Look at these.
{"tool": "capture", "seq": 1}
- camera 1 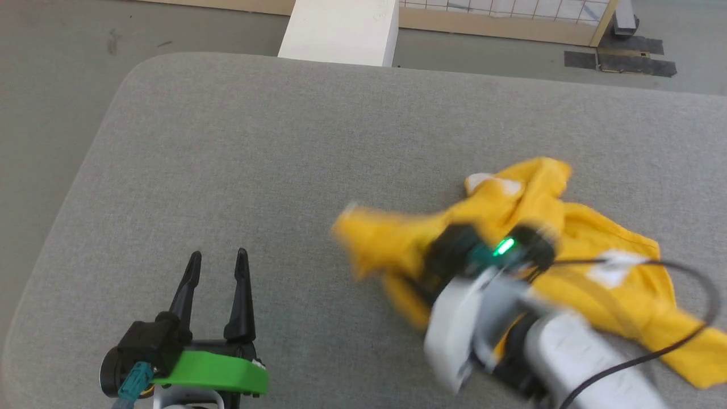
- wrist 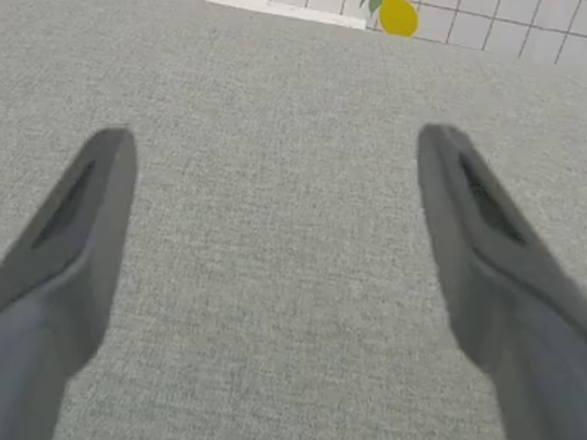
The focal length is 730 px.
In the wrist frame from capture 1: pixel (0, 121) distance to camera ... 30.8 centimeters
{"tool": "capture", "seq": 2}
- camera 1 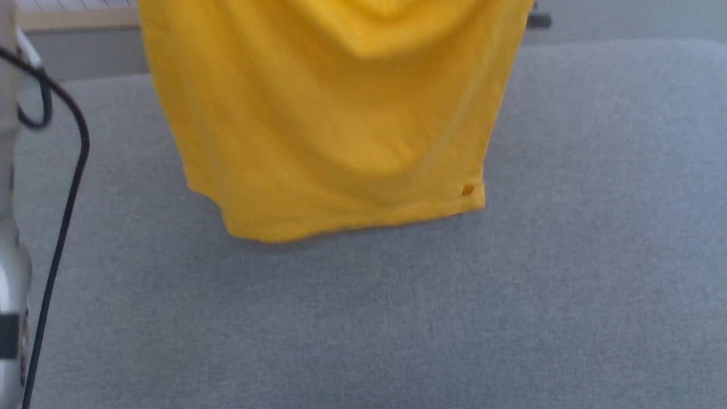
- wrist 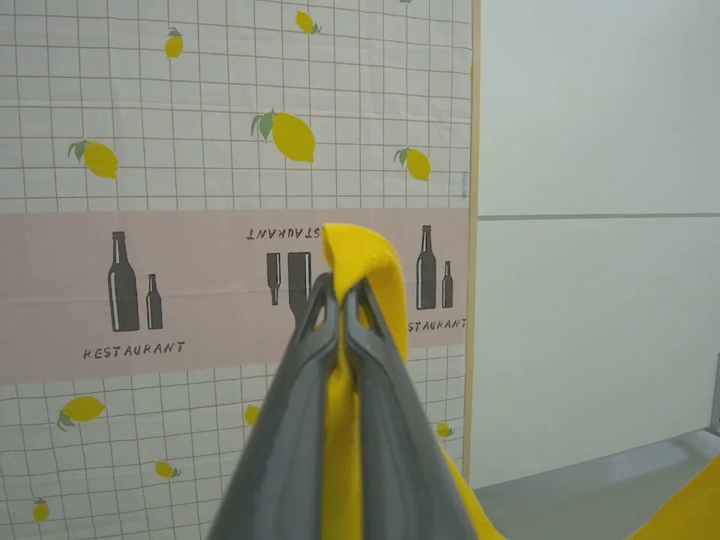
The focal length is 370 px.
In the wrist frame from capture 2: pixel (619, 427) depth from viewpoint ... 126.6 centimeters
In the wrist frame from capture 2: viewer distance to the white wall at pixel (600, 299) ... 116.5 centimeters
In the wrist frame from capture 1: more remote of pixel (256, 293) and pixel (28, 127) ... pixel (28, 127)
